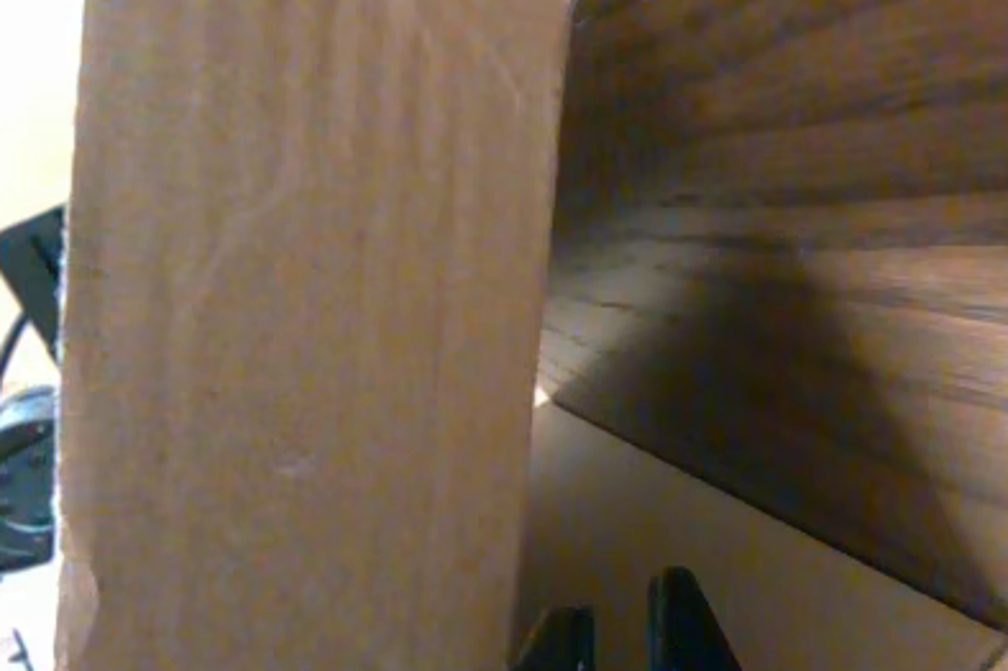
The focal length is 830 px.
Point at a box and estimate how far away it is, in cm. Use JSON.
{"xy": [326, 39], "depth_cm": 6.5}
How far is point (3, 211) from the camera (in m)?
0.862
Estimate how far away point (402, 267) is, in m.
0.071
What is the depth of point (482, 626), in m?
0.081
